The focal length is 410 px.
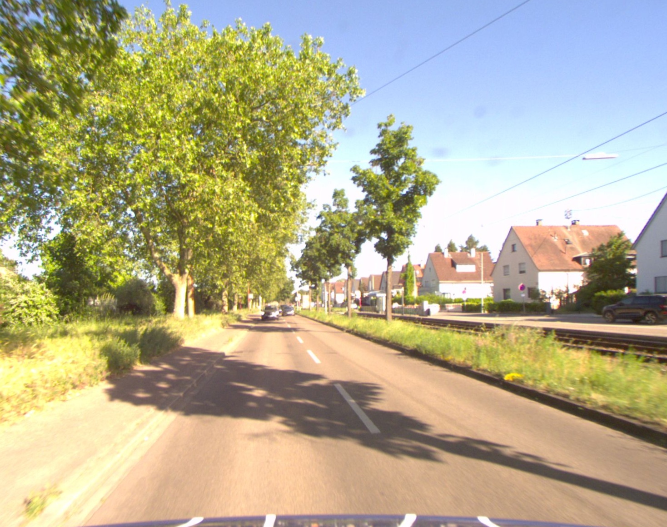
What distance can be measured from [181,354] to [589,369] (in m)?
10.7

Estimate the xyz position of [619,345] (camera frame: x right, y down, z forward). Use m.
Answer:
(8.57, 2.61, 14.03)

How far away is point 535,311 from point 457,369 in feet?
112

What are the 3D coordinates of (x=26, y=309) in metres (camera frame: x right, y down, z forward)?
(-13.01, 1.85, 15.56)

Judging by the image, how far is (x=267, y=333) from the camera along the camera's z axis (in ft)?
75.7

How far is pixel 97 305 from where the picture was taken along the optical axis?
82.1 ft

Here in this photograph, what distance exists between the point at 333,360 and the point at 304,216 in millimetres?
29046

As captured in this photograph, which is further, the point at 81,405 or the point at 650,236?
the point at 650,236

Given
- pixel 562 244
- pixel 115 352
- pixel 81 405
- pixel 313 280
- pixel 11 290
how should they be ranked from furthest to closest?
pixel 562 244
pixel 313 280
pixel 11 290
pixel 115 352
pixel 81 405

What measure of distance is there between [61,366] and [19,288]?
13.8m

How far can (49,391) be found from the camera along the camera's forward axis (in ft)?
18.4

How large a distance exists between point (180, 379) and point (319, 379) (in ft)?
10.1

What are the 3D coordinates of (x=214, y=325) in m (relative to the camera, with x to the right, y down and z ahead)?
(-7.37, 3.76, 23.96)

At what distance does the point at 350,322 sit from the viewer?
23.7m

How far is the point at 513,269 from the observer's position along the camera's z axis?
57.5 meters

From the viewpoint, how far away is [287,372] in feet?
32.6

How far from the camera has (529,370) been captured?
7616 mm

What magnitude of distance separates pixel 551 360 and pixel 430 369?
2364mm

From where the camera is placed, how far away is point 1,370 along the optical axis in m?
5.32

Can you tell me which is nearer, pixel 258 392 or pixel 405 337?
pixel 258 392

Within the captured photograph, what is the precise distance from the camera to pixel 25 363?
20.1ft

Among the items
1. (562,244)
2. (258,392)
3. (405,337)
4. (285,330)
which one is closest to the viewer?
(258,392)

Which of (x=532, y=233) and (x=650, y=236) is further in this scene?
(x=532, y=233)
